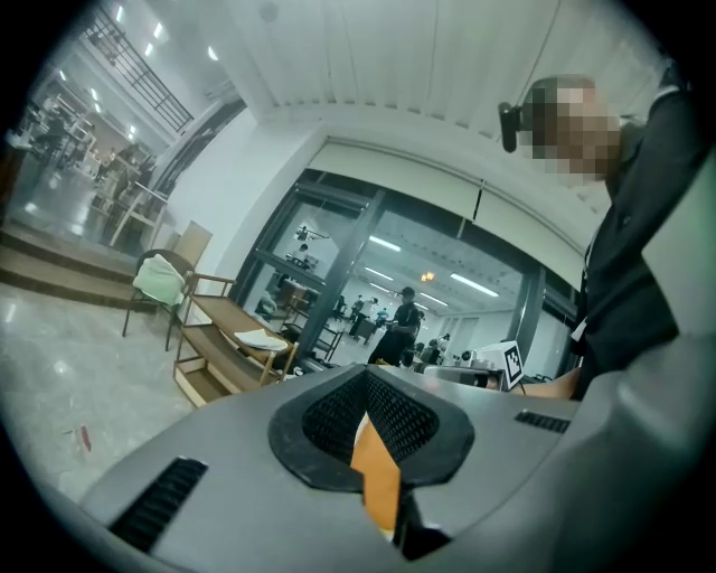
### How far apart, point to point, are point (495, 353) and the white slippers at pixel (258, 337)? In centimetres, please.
About 85.1 cm.

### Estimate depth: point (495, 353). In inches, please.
About 8.7 in.

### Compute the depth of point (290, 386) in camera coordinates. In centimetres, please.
About 7.4 cm.

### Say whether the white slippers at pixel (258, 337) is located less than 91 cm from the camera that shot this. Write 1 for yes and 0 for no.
1

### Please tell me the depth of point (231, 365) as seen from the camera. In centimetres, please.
About 75.0 cm.

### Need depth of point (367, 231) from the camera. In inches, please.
About 55.4 in.

